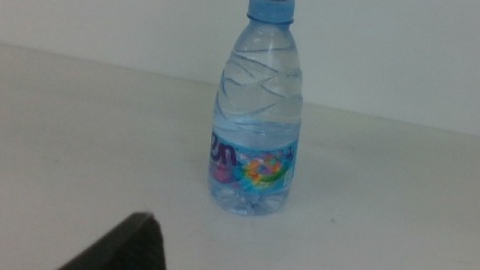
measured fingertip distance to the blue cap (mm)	305
